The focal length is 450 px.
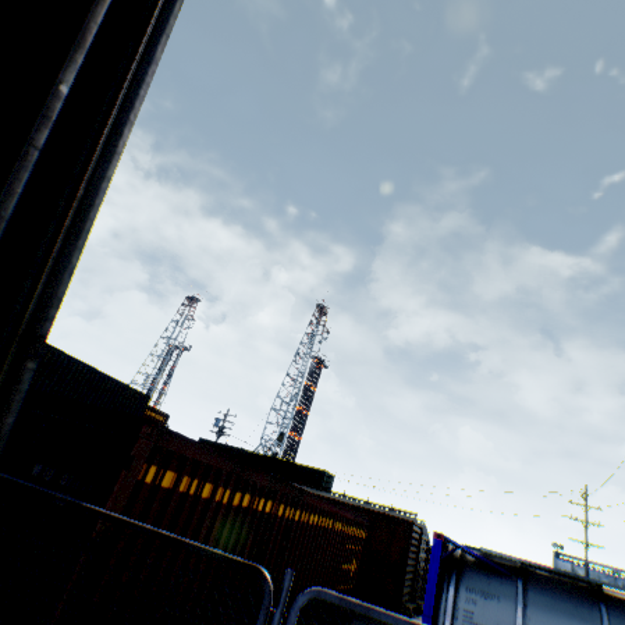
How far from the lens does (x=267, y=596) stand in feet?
11.7

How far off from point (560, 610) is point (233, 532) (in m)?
6.86

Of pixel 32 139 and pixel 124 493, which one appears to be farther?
pixel 124 493

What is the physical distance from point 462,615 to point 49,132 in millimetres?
10924

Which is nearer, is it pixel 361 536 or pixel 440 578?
pixel 440 578

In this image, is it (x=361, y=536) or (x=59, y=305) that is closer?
(x=59, y=305)

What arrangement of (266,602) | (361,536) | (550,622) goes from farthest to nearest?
1. (361,536)
2. (550,622)
3. (266,602)

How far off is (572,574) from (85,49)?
1151 centimetres

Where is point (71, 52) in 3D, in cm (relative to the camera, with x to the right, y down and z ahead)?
(-105, -115, 194)

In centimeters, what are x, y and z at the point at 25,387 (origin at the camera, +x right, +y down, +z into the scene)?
(-104, 26, 178)

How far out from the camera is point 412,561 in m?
20.5

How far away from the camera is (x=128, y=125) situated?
196cm

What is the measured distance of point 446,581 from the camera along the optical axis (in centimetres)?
984

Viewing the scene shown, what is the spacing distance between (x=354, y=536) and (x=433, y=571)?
385 cm

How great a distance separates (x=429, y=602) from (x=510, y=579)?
1749 mm

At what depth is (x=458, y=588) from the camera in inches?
382

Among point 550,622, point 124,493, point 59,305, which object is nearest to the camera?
point 59,305

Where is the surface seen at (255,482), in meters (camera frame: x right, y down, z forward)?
(-0.84, 2.59, 7.44)

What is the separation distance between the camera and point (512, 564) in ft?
32.9

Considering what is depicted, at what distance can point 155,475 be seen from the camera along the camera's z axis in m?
5.28

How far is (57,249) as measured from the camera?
1.78 metres

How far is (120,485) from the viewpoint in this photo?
4.75m

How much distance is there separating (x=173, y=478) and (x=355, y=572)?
10571 millimetres
